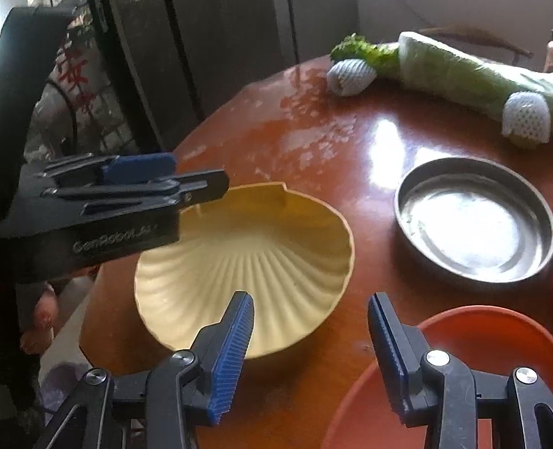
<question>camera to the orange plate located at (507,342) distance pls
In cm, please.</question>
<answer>It's about 12.7 centimetres away.</answer>
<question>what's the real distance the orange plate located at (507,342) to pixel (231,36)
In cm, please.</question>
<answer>Approximately 105.5 centimetres.</answer>
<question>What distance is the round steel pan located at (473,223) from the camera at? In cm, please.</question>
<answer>Depth: 21.2 centimetres.</answer>
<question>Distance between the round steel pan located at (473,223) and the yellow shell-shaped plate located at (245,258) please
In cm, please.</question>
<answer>It's about 18.5 centimetres.</answer>
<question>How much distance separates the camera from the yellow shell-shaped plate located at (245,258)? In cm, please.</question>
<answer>Estimated at 22.6 centimetres.</answer>
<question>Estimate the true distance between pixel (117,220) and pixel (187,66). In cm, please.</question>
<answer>Straight line: 120.4 centimetres.</answer>
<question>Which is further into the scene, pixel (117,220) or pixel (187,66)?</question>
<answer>Pixel (187,66) is further.</answer>
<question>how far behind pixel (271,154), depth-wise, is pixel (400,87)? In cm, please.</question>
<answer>It's 8.1 centimetres deeper.</answer>
